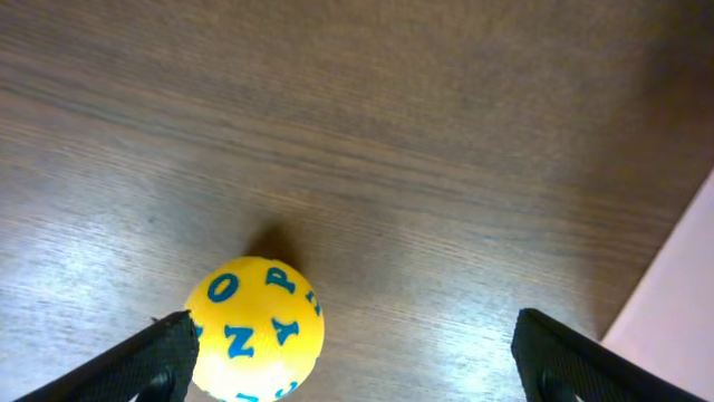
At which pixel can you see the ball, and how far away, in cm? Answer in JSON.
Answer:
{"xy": [256, 328], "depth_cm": 14.4}

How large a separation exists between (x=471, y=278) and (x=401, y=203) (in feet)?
0.20

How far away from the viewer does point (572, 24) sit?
0.16 metres

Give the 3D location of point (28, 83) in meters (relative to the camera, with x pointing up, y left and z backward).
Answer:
(0.055, 0.154, -0.168)

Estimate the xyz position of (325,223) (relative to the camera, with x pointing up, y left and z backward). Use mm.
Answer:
(-12, 18, -192)

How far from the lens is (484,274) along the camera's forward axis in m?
0.20

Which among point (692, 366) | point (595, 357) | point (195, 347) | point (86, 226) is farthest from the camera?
point (86, 226)

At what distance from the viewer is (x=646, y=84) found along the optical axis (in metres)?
0.17

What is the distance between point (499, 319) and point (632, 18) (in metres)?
0.17

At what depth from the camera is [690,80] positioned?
0.17m

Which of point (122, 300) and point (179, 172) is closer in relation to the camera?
point (179, 172)

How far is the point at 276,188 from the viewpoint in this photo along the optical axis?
185 millimetres

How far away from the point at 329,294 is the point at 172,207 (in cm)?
9.7

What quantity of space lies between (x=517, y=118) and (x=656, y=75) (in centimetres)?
6.6

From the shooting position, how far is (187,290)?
205 mm

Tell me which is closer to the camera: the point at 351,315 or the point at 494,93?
the point at 494,93

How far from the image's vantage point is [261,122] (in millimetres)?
174

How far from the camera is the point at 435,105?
0.17 metres
